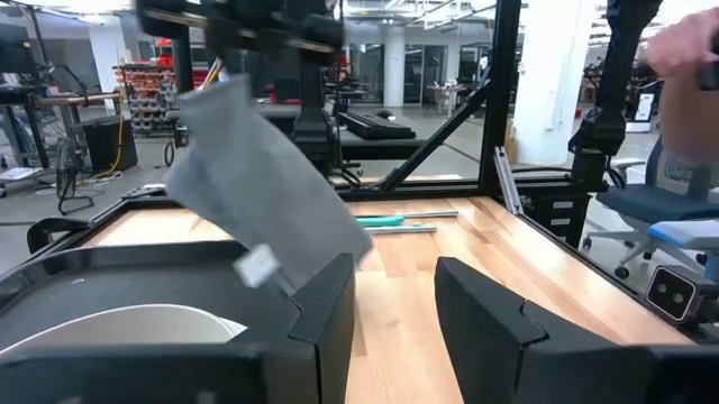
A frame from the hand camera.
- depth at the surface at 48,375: 36 millimetres.
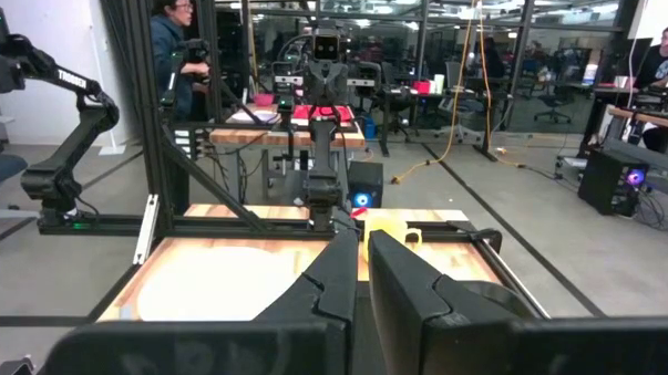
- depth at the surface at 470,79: 4110 millimetres.
